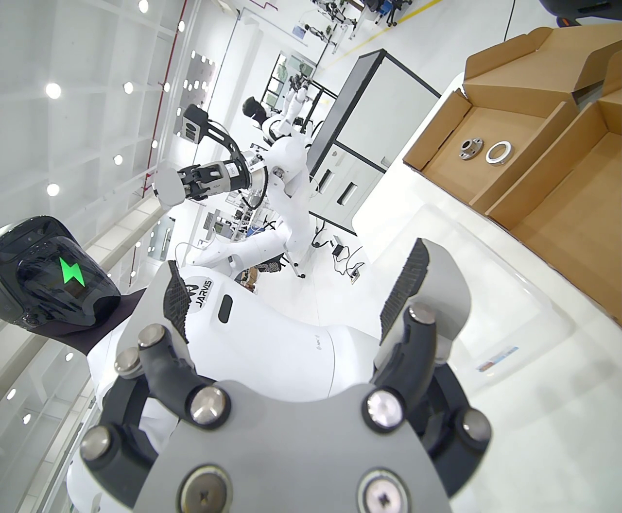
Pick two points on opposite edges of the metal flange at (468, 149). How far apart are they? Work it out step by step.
True size ≈ 5.7 cm
Edges: (461, 157), (480, 138)
Size in pixels = √((480 − 461)² + (157 − 138)²) = 27 px
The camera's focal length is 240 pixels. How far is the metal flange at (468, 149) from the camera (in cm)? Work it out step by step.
Distance = focal length × true size ÷ size in pixels = 240 × 5.7 ÷ 27 = 50.7 cm
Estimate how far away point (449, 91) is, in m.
0.685
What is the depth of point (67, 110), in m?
2.810
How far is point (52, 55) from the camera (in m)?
2.338
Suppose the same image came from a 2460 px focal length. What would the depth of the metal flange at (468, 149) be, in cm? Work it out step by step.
Distance = focal length × true size ÷ size in pixels = 2460 × 5.7 ÷ 27 = 519.3 cm
